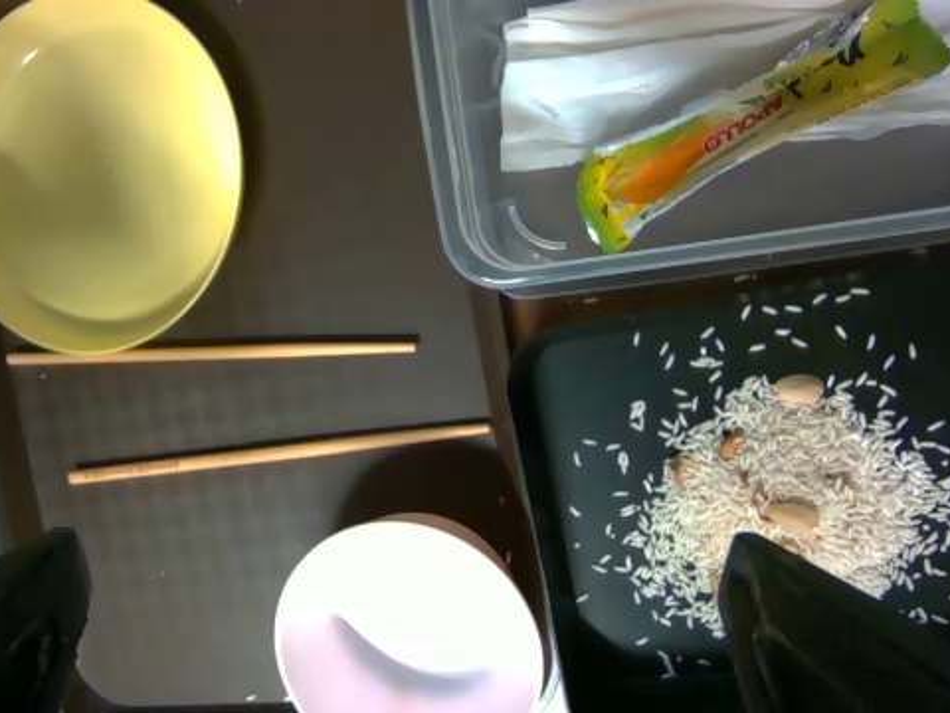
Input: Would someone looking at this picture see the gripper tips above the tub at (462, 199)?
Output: no
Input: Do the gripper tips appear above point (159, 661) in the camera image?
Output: yes
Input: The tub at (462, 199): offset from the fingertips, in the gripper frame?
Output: right by 2.1 centimeters; up by 3.0 centimeters; forward by 14.2 centimeters
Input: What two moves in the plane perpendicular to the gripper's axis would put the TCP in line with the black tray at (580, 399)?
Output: right by 8.4 centimeters; down by 7.2 centimeters
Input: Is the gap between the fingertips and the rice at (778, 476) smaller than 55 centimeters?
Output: yes
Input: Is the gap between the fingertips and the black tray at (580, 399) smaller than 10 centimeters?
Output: no
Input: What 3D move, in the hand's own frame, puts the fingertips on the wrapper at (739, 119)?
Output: right by 13.1 centimeters; up by 5.1 centimeters; forward by 19.0 centimeters
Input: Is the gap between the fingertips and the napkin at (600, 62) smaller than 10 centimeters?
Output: no
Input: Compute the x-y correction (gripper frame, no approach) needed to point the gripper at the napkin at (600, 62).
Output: right by 8.1 centimeters; up by 7.1 centimeters
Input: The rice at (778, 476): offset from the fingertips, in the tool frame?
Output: right by 16.6 centimeters; down by 9.3 centimeters; forward by 16.1 centimeters
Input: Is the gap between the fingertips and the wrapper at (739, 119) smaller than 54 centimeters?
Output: yes
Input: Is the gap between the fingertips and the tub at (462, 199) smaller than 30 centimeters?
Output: yes
